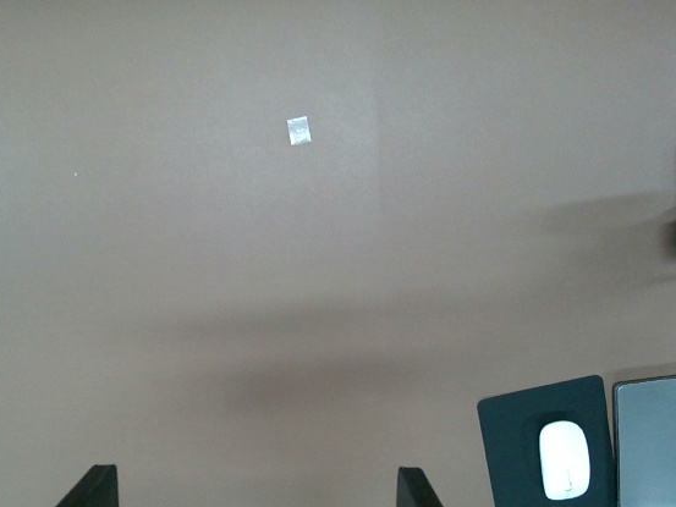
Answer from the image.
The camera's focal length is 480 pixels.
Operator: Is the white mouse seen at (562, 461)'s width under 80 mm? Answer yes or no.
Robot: Yes
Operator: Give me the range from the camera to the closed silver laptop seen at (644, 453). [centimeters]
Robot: The closed silver laptop seen at (644, 453) appears at a camera distance of 61.2 cm.
